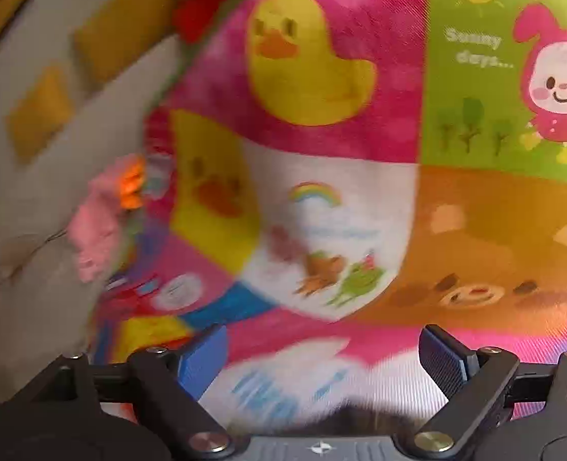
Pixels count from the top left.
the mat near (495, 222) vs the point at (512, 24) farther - The mat near (495, 222).
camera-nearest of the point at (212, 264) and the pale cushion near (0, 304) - The point at (212, 264).
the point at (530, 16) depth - 198 mm.
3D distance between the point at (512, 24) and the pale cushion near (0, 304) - 1670 mm.
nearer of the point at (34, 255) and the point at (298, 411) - The point at (298, 411).
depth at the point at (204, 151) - 492 mm.
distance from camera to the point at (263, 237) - 466 mm.
